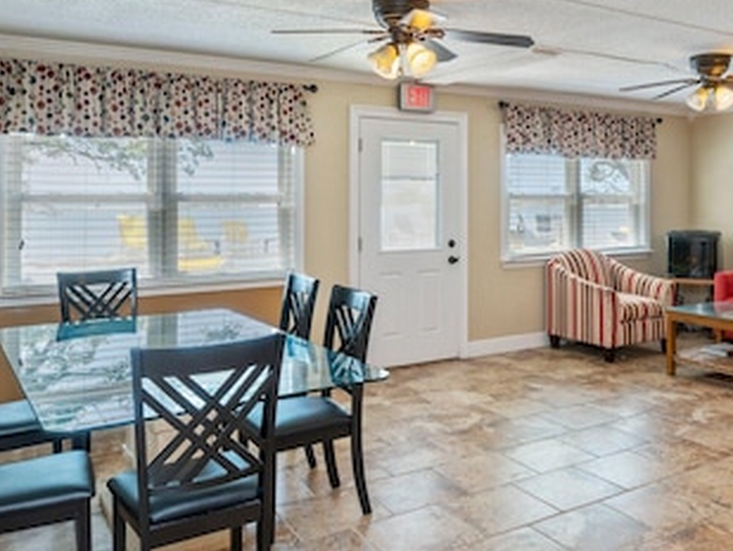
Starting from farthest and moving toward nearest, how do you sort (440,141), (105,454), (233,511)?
1. (440,141)
2. (105,454)
3. (233,511)

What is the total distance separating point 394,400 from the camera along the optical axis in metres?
5.11

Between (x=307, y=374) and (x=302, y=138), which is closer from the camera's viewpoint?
(x=307, y=374)

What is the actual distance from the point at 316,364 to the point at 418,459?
1131mm

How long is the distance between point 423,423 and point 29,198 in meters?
2.68

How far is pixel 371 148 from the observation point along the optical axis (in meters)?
5.80

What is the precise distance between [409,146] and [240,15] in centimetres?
223

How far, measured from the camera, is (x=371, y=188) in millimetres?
5830

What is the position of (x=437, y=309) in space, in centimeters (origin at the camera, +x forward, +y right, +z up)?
(620, 59, -27)

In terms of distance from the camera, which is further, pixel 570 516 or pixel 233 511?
pixel 570 516

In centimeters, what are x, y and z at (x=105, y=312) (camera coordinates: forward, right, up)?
(461, -141, -19)

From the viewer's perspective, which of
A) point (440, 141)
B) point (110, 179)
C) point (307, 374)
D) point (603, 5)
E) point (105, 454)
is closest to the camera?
point (307, 374)

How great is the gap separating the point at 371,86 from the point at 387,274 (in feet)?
4.69

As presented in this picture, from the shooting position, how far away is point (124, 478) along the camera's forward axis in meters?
2.63

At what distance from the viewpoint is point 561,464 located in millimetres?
3773

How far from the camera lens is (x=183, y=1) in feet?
12.3

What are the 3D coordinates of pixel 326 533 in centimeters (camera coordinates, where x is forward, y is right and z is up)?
(317, -14, -101)

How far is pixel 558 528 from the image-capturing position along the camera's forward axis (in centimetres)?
307

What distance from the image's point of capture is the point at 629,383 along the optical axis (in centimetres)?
527

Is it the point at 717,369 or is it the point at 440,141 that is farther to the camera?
the point at 440,141

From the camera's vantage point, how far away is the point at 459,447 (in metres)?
4.10

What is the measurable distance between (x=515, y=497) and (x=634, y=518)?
1.77 feet

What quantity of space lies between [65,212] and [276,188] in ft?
4.30
